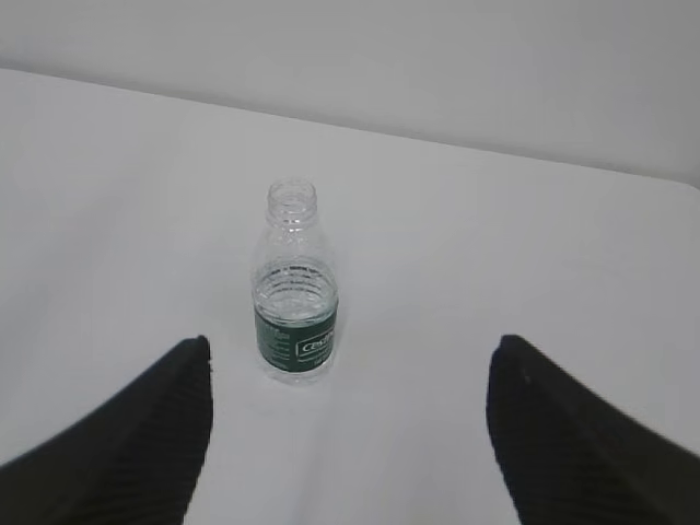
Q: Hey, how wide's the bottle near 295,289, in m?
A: The bottle near 295,289: about 0.055 meters.
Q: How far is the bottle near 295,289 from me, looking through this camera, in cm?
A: 35.2 centimeters, roughly.
